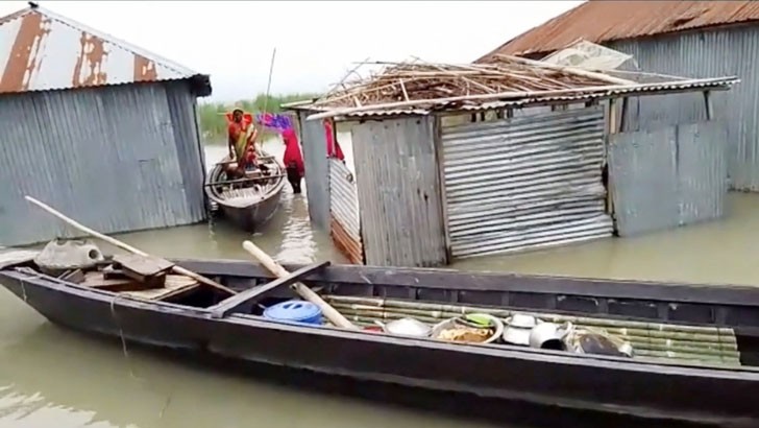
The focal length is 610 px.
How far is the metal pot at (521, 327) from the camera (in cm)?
473.8
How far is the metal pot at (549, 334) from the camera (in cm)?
451.6
